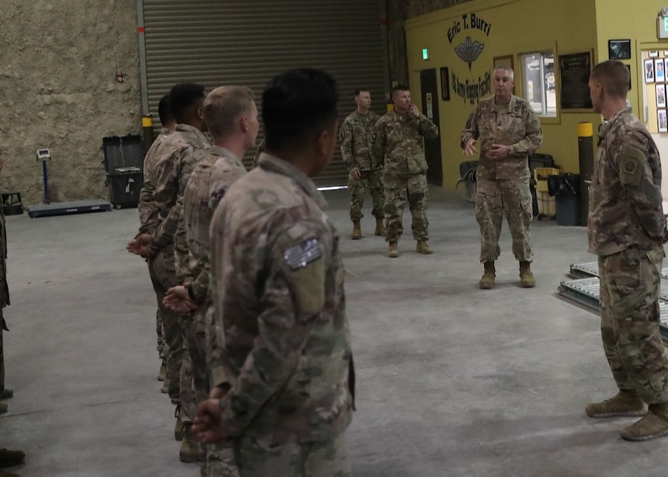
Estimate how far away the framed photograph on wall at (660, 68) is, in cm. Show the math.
Edge pixels: (659, 57), (660, 82)
True size ≈ 28.2 cm
Size in pixels = sqrt((660 - 659)^2 + (82 - 57)^2) = 25 px
Focal length ≈ 880 px
Depth = focal length * true size / size in pixels = 880 * 28.2 / 25 = 992.6 cm
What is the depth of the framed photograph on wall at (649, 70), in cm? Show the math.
Edge pixels: (648, 58), (649, 83)
True size ≈ 28.1 cm
Size in pixels = sqrt((649 - 648)^2 + (83 - 58)^2) = 25 px
Depth = focal length * true size / size in pixels = 880 * 28.1 / 25 = 989.1 cm
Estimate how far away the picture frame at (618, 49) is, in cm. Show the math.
Edge pixels: (608, 49), (631, 49)
True size ≈ 25.8 cm
Size in pixels = 631 - 608 = 23 px
Depth = focal length * true size / size in pixels = 880 * 25.8 / 23 = 987.1 cm
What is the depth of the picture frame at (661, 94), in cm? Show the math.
Edge pixels: (659, 84), (661, 107)
True size ≈ 28.1 cm
Size in pixels = sqrt((661 - 659)^2 + (107 - 84)^2) = 23 px
Depth = focal length * true size / size in pixels = 880 * 28.1 / 23 = 1075.1 cm
